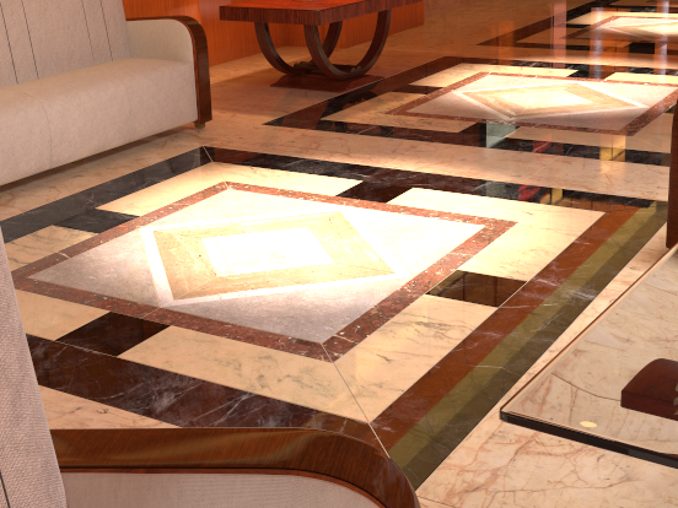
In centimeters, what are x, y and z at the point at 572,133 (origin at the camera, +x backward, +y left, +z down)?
(-532, -114, -59)

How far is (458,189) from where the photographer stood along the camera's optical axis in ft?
14.7

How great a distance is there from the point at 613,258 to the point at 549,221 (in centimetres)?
43

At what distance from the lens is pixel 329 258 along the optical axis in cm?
374

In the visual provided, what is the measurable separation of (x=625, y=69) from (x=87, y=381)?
4912mm

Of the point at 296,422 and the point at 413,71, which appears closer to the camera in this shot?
the point at 296,422

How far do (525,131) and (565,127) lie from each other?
228 millimetres

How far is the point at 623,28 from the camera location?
8.48 meters

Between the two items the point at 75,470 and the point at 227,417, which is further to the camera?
the point at 227,417

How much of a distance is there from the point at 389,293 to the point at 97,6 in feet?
9.15

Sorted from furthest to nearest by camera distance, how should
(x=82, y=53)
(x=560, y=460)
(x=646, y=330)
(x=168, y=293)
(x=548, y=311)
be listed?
(x=82, y=53), (x=168, y=293), (x=548, y=311), (x=560, y=460), (x=646, y=330)

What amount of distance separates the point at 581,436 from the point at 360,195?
2.90m

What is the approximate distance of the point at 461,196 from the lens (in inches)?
172

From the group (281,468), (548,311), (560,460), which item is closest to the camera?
(281,468)

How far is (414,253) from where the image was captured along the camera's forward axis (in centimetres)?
376

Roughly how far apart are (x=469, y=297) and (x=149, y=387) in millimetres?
1056

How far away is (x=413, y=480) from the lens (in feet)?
7.88

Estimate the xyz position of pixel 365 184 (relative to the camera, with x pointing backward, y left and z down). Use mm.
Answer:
(-4575, -111, -293)

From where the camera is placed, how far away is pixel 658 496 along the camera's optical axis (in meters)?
2.32

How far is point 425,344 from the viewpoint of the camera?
3059 millimetres

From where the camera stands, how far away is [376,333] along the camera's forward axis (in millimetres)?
3136

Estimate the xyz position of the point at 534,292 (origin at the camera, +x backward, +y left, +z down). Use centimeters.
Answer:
(-339, -60, 12)
